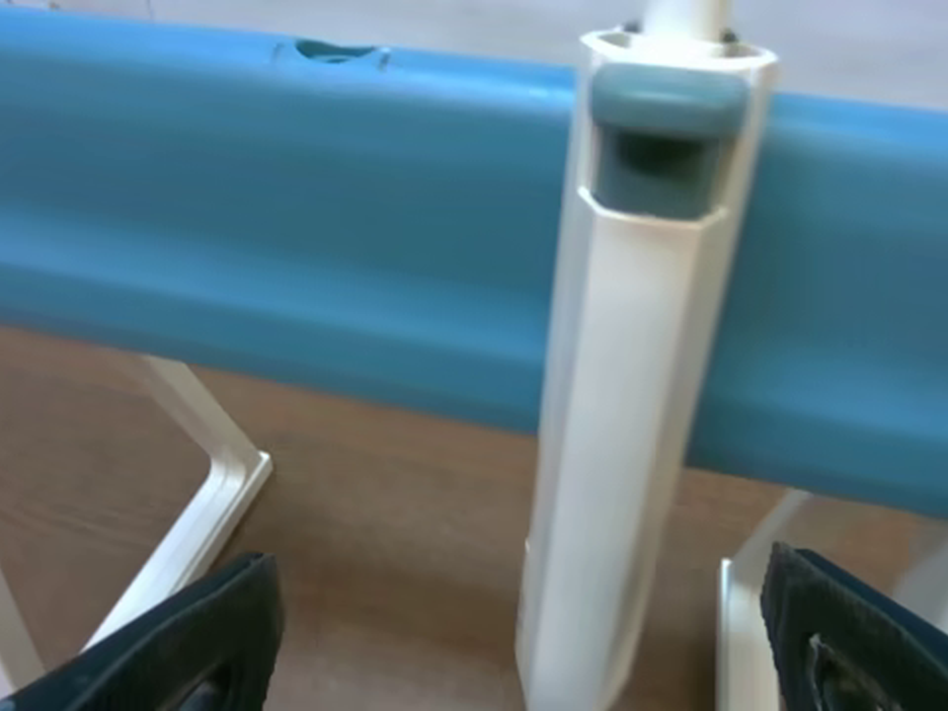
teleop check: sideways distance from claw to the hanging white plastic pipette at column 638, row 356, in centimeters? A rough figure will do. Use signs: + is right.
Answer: 2
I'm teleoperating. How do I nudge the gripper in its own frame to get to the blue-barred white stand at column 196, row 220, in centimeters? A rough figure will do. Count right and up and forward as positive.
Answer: [-7, 4, 6]
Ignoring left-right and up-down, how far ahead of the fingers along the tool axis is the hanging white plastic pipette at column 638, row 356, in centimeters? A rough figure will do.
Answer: 2
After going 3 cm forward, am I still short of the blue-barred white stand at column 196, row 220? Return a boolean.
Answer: true
